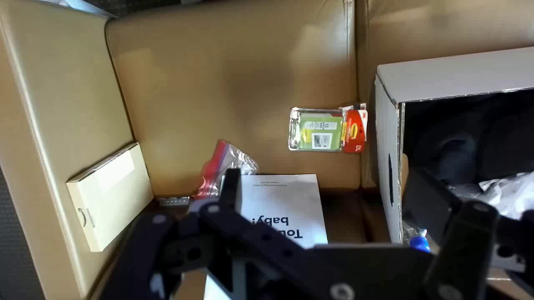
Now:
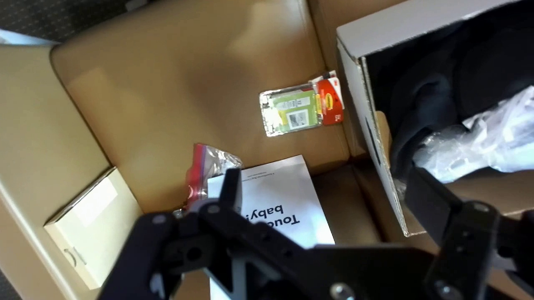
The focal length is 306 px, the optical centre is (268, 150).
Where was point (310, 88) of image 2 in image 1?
[339, 115]
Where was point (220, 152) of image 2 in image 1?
[241, 153]
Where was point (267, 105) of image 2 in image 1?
[296, 120]
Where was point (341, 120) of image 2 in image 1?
[360, 151]
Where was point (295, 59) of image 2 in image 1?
[333, 84]
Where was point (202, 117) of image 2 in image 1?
[233, 117]
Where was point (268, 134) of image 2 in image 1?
[290, 147]
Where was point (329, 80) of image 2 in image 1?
[359, 111]
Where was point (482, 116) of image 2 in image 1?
[499, 182]
